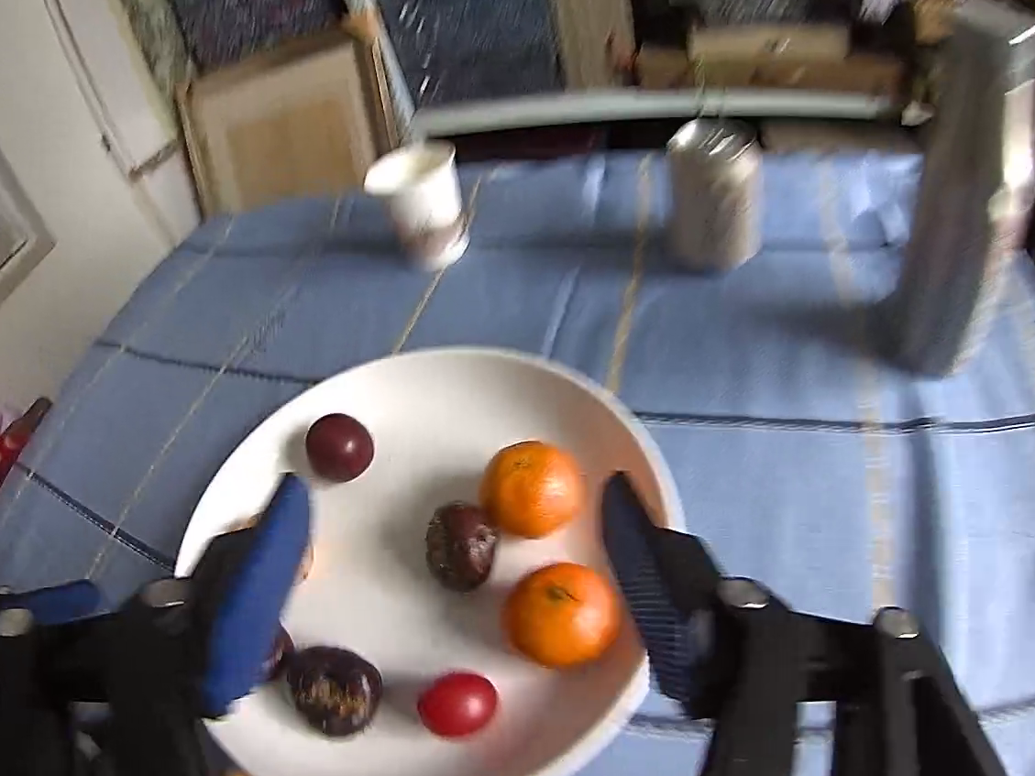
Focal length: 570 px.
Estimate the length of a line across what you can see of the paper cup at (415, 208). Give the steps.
Real size ~ 10.6 cm
Opposite edges: (405, 146), (426, 268)
Size in the image = sqrt((426 - 405)**2 + (268 - 146)**2) = 124 px
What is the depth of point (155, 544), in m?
0.327
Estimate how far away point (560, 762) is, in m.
0.159
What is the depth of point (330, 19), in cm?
122.9
